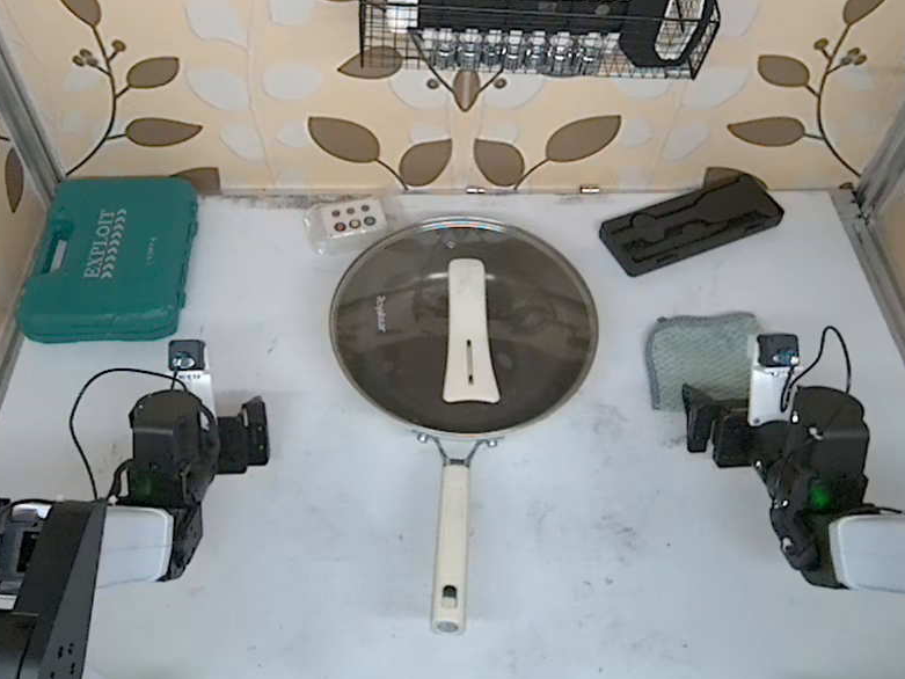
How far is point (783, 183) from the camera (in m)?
1.254
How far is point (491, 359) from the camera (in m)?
0.885
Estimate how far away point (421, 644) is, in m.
0.841
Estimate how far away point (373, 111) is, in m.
1.154
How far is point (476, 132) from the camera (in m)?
1.188
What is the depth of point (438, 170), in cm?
123.6
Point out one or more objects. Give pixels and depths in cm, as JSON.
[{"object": "green plastic tool case", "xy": [119, 254], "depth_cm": 109.2}, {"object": "cream frying pan dark interior", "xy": [457, 430], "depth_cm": 88.0}, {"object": "black white socket set holder", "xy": [518, 22], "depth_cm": 86.9}]
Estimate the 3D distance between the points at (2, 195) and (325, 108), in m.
0.451
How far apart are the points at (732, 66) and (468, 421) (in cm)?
58.1
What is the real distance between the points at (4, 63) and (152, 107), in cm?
18.5
